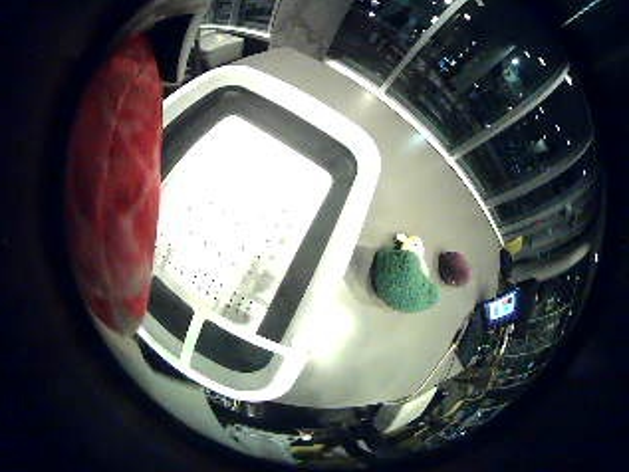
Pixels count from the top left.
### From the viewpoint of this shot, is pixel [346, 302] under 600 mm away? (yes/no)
Yes

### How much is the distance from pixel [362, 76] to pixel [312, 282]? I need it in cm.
202.8 cm

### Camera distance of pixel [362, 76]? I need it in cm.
97.0 cm

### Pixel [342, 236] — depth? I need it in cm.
14.7 cm

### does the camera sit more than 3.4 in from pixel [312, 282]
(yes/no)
Yes

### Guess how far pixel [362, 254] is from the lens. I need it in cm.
29.4 cm

